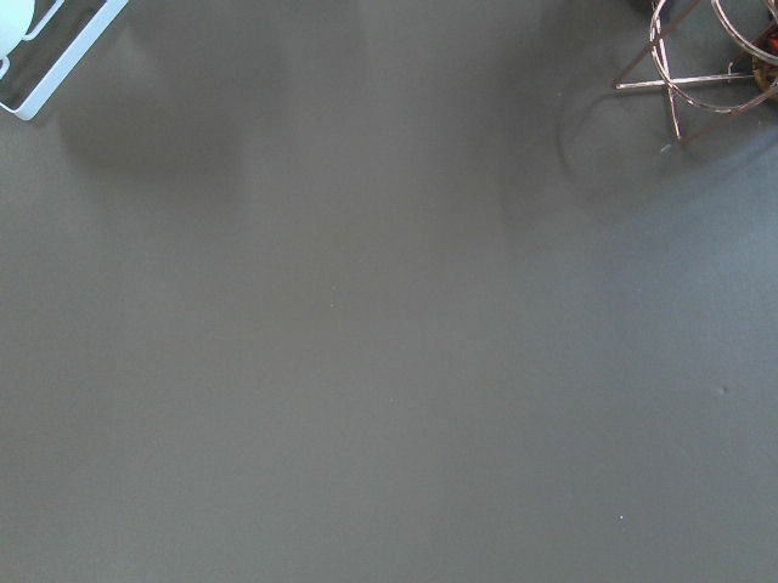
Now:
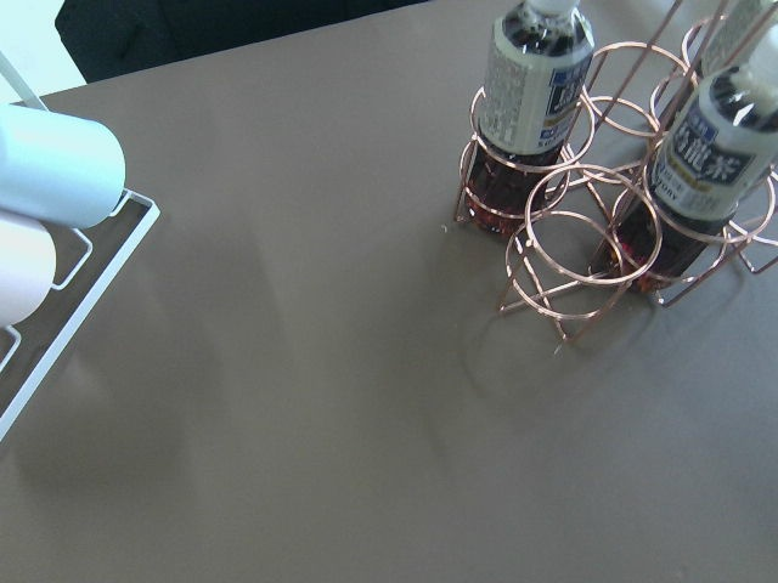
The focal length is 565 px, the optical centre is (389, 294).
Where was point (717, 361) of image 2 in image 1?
out of view
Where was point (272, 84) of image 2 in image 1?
out of view
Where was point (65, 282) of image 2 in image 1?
out of view
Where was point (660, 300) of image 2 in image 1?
out of view
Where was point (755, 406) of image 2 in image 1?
out of view
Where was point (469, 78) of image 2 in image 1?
out of view
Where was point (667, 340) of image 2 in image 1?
out of view
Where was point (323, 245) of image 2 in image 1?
out of view
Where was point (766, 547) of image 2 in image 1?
out of view
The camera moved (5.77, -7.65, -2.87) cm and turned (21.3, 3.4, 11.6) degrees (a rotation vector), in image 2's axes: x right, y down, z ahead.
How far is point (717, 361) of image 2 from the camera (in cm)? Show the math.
In image 1: out of view, so can't triangulate
Depth ≈ 46.6 cm
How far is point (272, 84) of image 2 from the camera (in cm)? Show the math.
In image 1: out of view, so can't triangulate
Depth ≈ 58.2 cm
